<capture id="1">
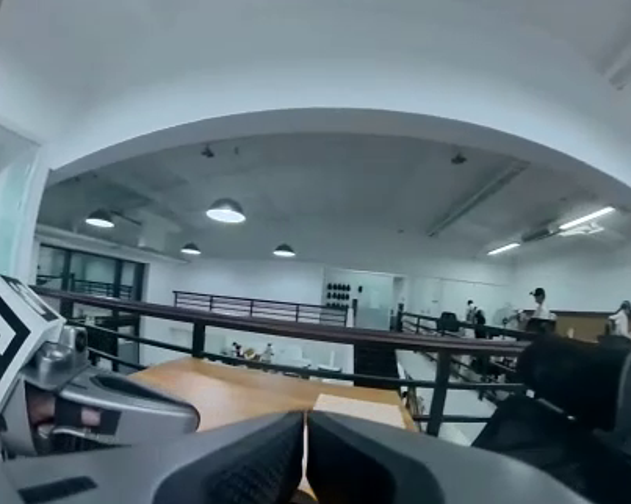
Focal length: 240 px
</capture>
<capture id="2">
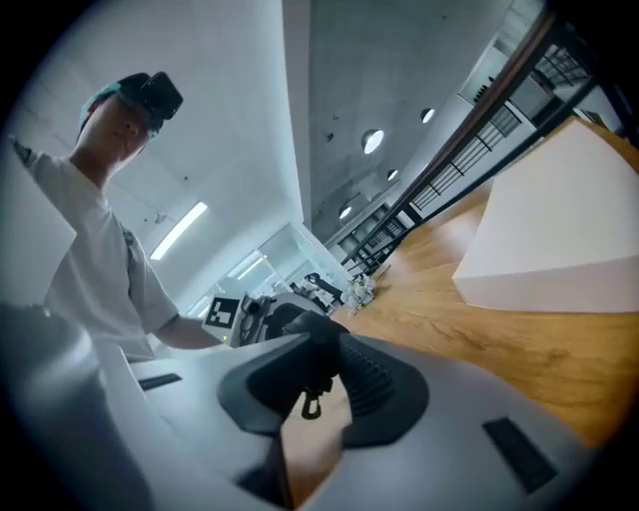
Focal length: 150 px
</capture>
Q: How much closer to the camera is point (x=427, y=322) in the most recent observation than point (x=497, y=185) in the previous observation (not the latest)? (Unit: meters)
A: 2.93
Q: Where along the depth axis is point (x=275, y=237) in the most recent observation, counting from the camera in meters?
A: 3.04
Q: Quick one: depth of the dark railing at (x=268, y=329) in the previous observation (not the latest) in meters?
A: 1.05
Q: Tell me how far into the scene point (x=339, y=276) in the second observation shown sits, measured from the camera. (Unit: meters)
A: 2.94
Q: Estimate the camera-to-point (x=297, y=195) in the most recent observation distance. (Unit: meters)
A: 2.30
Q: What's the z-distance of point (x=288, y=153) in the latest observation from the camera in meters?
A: 1.53
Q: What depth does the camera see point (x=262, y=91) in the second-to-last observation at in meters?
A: 1.31
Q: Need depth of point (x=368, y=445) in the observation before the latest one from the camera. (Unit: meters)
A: 0.06
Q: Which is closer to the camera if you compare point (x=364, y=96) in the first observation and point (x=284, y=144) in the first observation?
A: point (x=364, y=96) in the first observation
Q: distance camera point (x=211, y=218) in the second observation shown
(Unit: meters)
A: 2.17
